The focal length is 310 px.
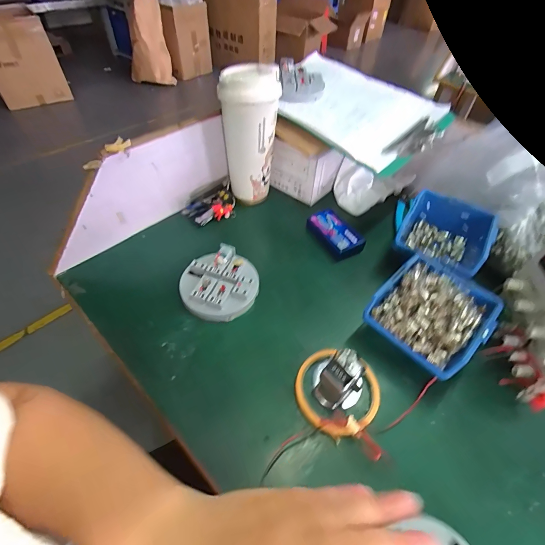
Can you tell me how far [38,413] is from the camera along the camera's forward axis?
0.887ft

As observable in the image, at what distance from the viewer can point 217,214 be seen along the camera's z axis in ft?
1.690

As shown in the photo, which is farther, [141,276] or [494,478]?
[141,276]

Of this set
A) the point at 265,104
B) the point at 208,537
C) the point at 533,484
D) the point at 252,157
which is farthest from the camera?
the point at 252,157

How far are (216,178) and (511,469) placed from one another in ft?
1.779

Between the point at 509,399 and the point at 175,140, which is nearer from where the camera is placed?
the point at 509,399

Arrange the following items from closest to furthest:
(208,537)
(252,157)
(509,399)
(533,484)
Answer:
1. (208,537)
2. (533,484)
3. (509,399)
4. (252,157)

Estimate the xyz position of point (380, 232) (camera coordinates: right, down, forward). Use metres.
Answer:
(0.182, -0.068, 0.529)

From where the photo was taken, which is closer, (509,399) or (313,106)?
(509,399)

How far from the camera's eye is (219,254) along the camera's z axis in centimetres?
43.2

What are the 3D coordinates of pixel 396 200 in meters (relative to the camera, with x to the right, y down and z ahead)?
(0.227, -0.132, 0.573)

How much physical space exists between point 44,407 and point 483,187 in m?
0.625

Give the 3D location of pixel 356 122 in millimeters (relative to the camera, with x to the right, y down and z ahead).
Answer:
(131, -235, 488)

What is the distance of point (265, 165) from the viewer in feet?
1.647

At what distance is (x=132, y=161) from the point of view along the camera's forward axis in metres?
0.419

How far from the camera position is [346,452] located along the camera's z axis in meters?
0.316

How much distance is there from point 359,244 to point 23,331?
52.41 inches

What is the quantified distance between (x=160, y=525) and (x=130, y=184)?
39.8 centimetres

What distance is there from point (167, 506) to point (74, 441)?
0.109 metres

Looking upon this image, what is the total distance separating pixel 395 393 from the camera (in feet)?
1.178

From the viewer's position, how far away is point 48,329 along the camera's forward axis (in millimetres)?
1219

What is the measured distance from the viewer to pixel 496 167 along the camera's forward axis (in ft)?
1.549

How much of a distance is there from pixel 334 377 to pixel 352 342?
0.081 metres
